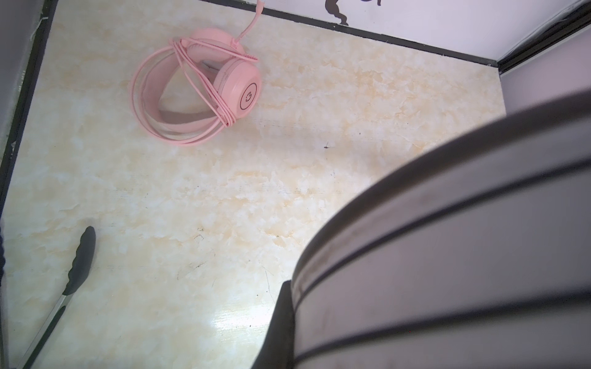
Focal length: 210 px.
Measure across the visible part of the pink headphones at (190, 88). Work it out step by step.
Physical size ≈ 25.2 cm
Edges: (134, 114), (257, 59)
Size in the image = sqrt((257 - 134)^2 + (114 - 59)^2) = 135 px
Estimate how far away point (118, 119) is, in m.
0.379
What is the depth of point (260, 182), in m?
0.418
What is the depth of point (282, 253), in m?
0.404
